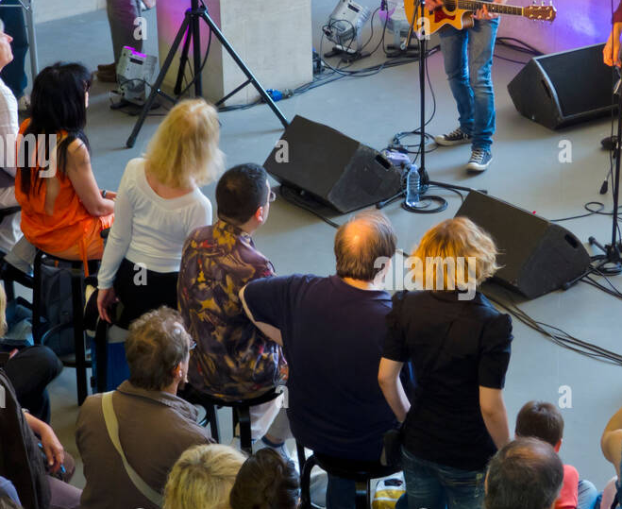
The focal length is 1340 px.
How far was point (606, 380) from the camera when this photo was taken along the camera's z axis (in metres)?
5.56

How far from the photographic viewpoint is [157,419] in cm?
375

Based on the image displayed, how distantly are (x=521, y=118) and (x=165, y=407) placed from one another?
5.03 m

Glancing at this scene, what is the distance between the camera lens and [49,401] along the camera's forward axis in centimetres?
509

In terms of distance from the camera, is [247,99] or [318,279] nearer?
[318,279]

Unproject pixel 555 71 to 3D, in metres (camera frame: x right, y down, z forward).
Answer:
(1.48, -1.11, 8.10)

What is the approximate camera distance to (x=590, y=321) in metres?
6.03

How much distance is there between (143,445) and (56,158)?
186 cm

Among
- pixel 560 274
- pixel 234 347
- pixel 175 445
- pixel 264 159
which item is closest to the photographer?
pixel 175 445

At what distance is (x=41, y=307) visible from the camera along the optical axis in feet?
19.0

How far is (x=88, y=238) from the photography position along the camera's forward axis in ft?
17.8

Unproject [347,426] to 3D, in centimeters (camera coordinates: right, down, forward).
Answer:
(11, 53, 416)

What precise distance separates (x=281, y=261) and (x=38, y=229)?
5.02ft

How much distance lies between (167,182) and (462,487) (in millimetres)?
1705

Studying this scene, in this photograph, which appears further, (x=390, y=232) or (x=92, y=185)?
(x=92, y=185)

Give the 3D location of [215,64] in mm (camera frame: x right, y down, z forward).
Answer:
(-595, -1194, 8626)

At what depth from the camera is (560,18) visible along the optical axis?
8.99m

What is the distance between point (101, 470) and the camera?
375cm

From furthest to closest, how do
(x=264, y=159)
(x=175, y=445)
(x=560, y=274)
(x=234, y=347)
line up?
(x=264, y=159) > (x=560, y=274) > (x=234, y=347) > (x=175, y=445)

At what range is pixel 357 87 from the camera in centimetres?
896

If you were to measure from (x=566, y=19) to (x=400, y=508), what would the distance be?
554 cm

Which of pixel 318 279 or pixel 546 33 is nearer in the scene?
pixel 318 279

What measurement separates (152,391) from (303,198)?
3619 mm
